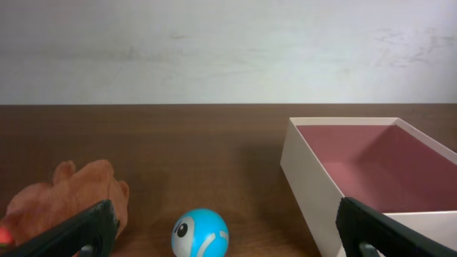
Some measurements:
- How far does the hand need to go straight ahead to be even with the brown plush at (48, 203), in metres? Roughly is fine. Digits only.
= 0.10
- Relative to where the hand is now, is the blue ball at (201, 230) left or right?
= left
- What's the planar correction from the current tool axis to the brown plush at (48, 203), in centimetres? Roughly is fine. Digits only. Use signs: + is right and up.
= -18, -9
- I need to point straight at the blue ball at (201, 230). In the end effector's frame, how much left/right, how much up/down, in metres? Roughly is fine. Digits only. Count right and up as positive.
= -0.03, -0.11
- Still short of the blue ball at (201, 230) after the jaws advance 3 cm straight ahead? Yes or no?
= Yes
